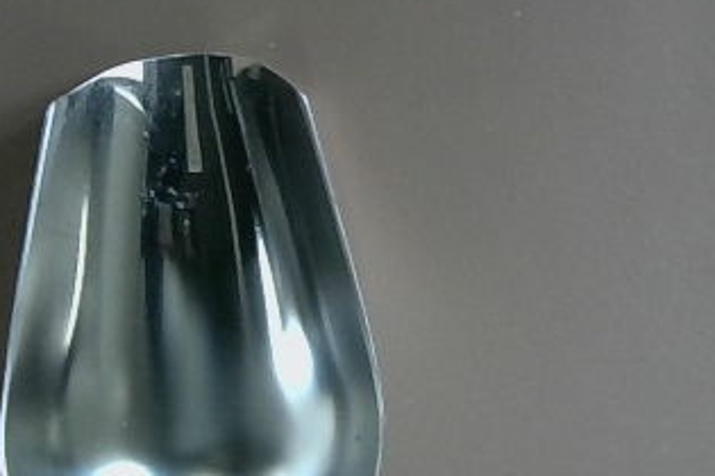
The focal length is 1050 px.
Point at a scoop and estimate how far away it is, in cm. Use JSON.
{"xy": [196, 413], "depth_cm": 28.3}
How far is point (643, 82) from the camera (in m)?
0.302
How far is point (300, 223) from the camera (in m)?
0.287
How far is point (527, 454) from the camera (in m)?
0.306
